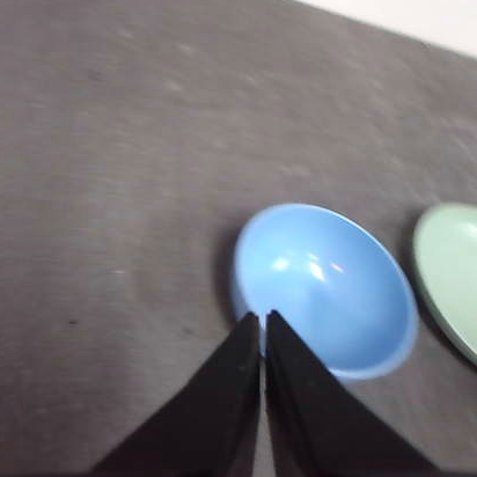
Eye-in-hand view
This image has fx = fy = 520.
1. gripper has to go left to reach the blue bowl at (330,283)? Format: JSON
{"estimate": false}
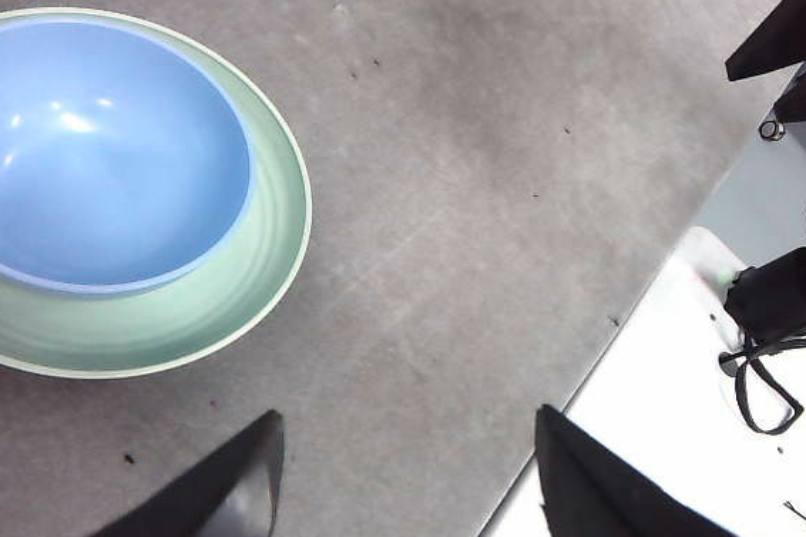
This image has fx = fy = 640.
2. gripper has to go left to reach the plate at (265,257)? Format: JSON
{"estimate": true}
